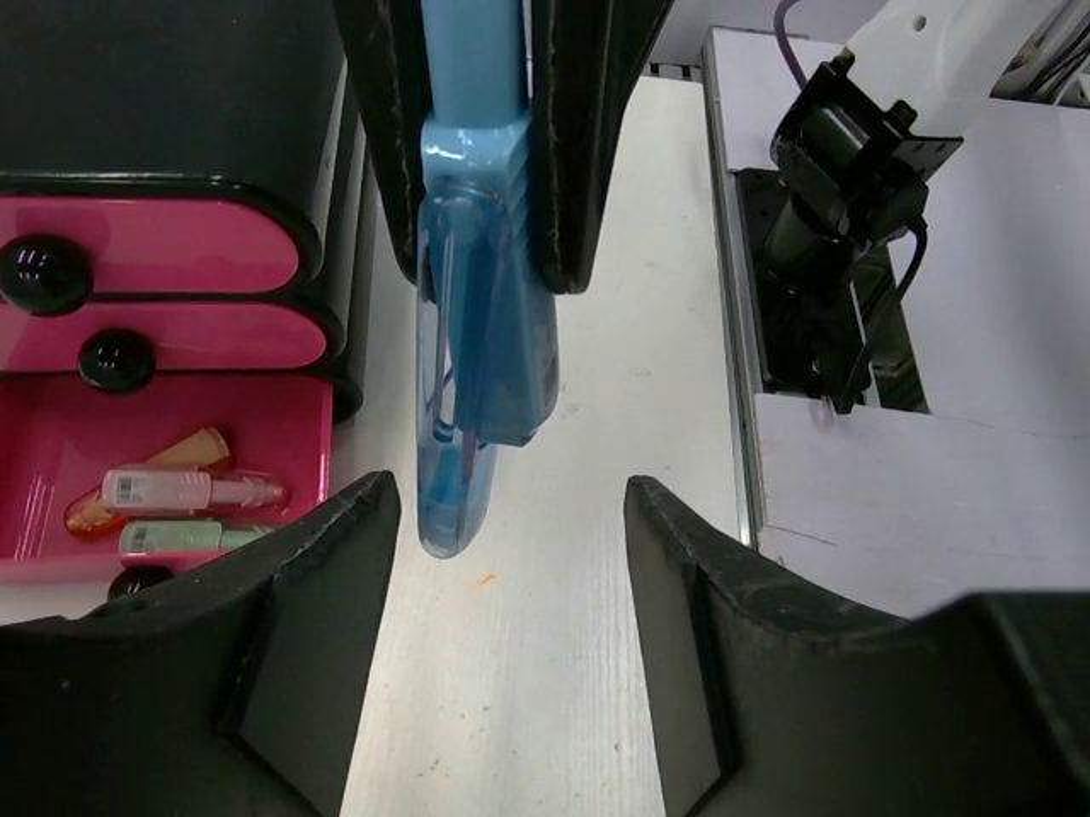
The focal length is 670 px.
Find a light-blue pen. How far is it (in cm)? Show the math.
Location: (486, 319)
Edge pixels: (418, 278), (540, 278)
Apparent size = 540 − 418 = 122 px
Actual size ≈ 1.6 cm
Depth = focal length × actual size ÷ apparent size = 670 × 1.6 ÷ 122 = 8.8 cm
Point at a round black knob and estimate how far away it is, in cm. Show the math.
Location: (46, 281)
Edge pixels: (46, 235), (46, 315)
Apparent size = 315 − 235 = 80 px
Actual size ≈ 2.9 cm
Depth = focal length × actual size ÷ apparent size = 670 × 2.9 ÷ 80 = 24.3 cm
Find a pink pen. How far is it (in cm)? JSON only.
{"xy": [142, 489], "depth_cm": 32.7}
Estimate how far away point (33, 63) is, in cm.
25.2
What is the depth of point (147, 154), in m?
0.235
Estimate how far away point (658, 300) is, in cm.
46.0
